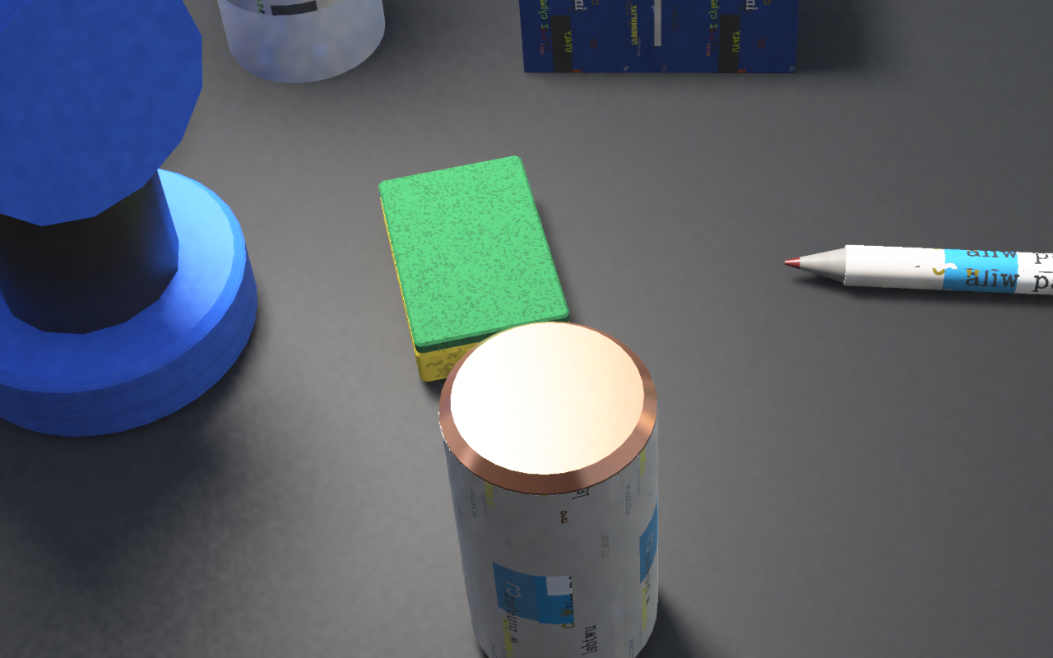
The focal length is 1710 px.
The can at [554, 491]: more than 0.9 m from the lens or not? (Y/N)
N
Please tell me the depth of the sponge at [468, 258] as seen from the camera. Measure in meters.
0.687 m
I'm trying to tell which is farther from the camera, the spot at pixel [110, 396] or the spot at pixel [787, 139].
The spot at pixel [787, 139]
I'm trying to figure out how much farther back the spot at pixel [479, 93] is than the spot at pixel [245, 271]. Any idea? Measure in meters.
0.105 m
